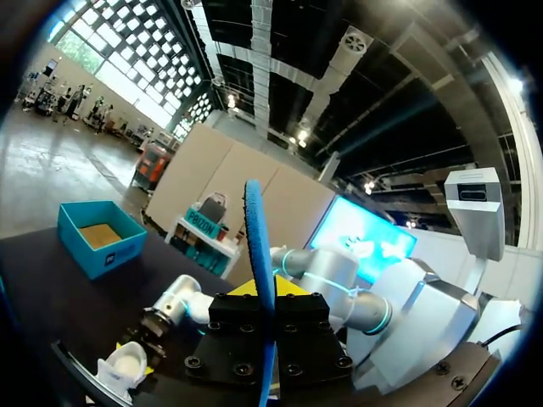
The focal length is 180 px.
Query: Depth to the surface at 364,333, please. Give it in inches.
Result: Its depth is about 15.6 inches.
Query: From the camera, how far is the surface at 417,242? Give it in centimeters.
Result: Looks like 135.8 centimeters.
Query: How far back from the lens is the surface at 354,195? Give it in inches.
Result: 293.1 inches.
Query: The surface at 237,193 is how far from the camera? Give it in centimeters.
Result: Around 240.5 centimeters.
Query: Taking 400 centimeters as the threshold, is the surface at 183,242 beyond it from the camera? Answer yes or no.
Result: No.
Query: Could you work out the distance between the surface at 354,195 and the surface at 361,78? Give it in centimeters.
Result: About 544.6 centimeters, straight-line.
